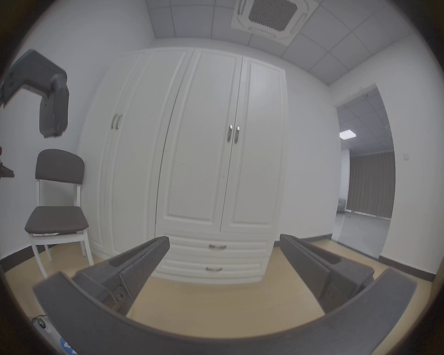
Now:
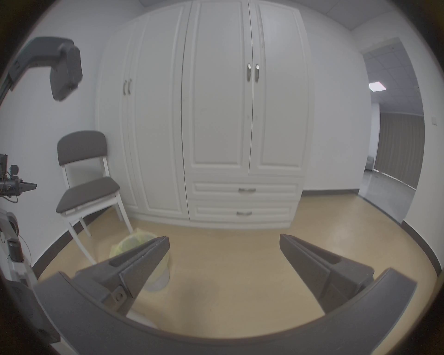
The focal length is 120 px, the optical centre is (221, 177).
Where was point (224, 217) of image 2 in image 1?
[193, 271]
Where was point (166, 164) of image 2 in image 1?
[138, 210]
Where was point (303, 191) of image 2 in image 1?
[275, 242]
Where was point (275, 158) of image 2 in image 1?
[246, 217]
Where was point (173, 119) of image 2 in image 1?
[152, 168]
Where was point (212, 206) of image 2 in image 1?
[180, 259]
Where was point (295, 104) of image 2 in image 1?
[268, 166]
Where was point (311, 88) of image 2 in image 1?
[285, 151]
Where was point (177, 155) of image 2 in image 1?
[151, 204]
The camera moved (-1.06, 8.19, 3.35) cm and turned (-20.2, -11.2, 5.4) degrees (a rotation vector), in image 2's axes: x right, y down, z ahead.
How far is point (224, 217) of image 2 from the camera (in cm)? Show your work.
Same point in image 1: (193, 271)
Lens distortion: too large to triangulate
Depth by eye ≈ 83.0 cm
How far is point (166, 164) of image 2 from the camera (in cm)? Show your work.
Same point in image 1: (138, 210)
Lens distortion: too large to triangulate
Depth by eye ≈ 71.4 cm
